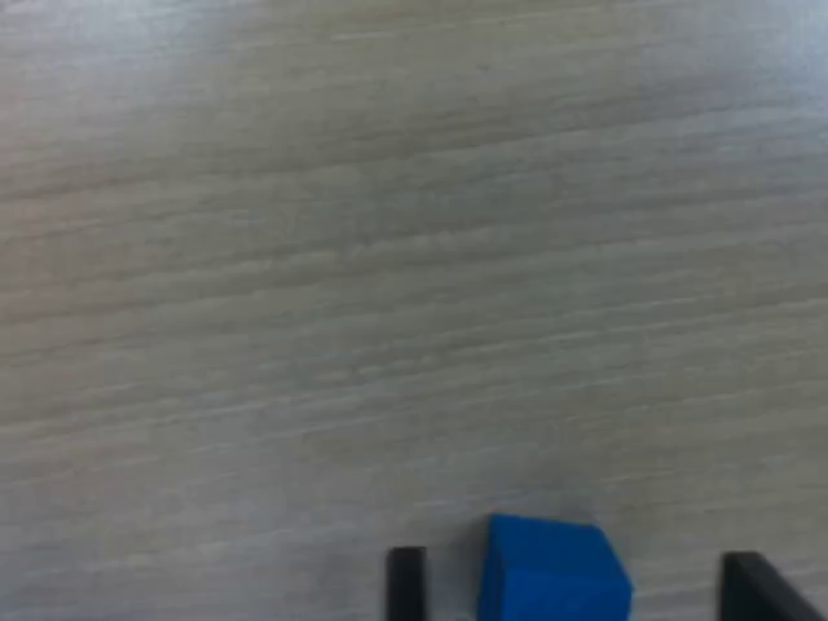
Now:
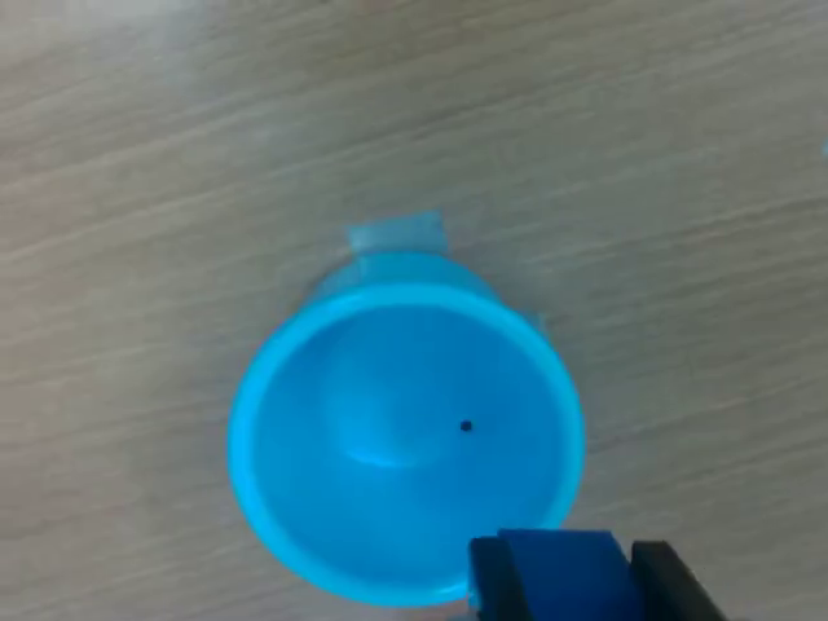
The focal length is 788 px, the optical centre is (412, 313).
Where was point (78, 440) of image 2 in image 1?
out of view
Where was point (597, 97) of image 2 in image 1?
[165, 432]
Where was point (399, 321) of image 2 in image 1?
out of view
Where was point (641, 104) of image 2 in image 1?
[234, 449]
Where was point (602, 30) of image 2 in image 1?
[174, 338]
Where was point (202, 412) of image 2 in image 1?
out of view
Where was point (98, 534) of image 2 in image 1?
out of view
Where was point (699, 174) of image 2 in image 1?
[325, 559]
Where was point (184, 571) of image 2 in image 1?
out of view
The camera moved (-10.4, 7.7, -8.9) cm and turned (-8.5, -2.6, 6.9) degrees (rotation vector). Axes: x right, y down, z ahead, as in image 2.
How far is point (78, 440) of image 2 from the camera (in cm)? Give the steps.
In image 1: out of view, so can't triangulate
Depth by eye ≈ 29.6 cm
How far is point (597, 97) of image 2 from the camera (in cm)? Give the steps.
In image 1: (165, 432)
Lens distortion: small
With the camera's turn undone = (165, 432) rotated by (8.5, 2.6, -6.9) degrees = (215, 340)
Parallax in x = 215 - 597 = -382 px
Pixels from centre = 215 - 412 = -197 px
Depth = (focal length * move right - pixels from centre * move ahead) / parallax = (788 * (-10.4) - (-197) * (-8.9)) / (-382) = (-8195.2 - 1753.3) / (-382) = -9948.5 / (-382) = 26.0 cm
